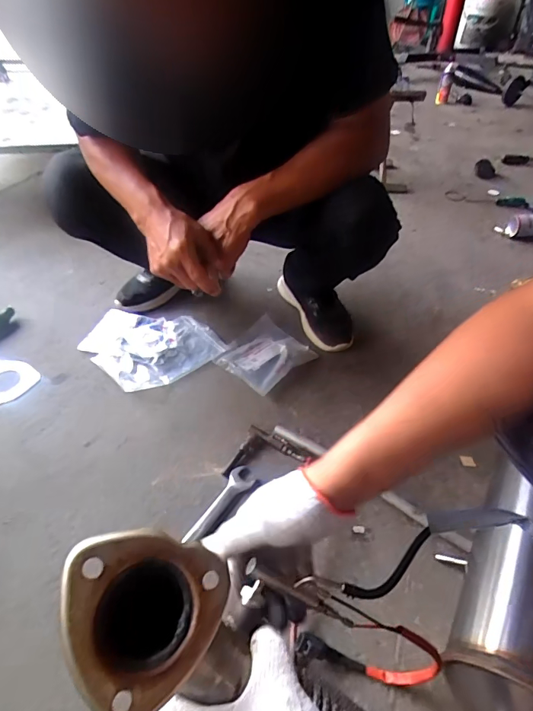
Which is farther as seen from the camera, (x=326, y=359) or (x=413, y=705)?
(x=326, y=359)

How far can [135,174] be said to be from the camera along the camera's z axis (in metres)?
0.649

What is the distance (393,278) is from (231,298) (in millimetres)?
410

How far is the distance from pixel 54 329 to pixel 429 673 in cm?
89.8

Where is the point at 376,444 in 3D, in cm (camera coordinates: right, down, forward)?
(9.9, 8.0, 39.2)

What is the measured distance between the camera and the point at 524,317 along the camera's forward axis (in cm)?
37.9

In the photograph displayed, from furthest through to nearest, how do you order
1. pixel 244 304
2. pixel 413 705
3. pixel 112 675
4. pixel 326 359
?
pixel 244 304 → pixel 326 359 → pixel 413 705 → pixel 112 675

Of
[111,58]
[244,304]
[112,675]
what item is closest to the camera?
[112,675]

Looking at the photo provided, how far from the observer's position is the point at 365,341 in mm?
938

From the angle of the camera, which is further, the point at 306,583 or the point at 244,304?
the point at 244,304

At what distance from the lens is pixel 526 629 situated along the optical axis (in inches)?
17.63

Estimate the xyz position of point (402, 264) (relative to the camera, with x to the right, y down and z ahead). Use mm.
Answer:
(357, -239, 1142)

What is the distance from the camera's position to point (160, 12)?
1.174 feet

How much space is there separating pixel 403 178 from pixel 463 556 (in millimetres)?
1519

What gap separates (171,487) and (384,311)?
62.5 centimetres

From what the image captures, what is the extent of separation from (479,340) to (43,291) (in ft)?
3.284

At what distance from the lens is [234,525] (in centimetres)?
38.2

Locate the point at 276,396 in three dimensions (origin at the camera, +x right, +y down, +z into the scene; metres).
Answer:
(0.018, 0.075, 0.803)

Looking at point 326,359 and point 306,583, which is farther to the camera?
point 326,359

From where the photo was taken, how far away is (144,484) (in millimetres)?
683

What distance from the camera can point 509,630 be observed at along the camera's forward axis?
45.1 centimetres

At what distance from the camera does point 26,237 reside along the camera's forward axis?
1.247m

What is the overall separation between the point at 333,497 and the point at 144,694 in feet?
0.646
